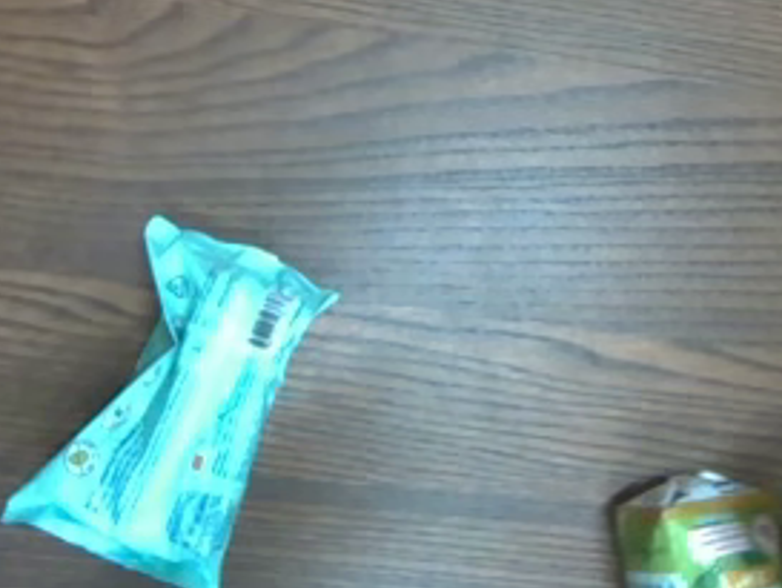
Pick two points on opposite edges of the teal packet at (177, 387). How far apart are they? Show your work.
True span ≈ 12.3 cm
Edge pixels: (108, 557), (236, 244)
Span in pixels = √((236 − 108)² + (557 − 244)²) = 338 px
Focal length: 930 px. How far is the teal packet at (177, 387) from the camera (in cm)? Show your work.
Depth = focal length × true span ÷ span in pixels = 930 × 12.3 ÷ 338 = 33.8 cm
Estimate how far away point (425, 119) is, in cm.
41.3
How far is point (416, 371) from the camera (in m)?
0.39
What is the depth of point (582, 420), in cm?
40.1
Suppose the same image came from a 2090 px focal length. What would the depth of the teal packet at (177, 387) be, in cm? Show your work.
Depth = focal length × true span ÷ span in pixels = 2090 × 12.3 ÷ 338 = 76.1 cm
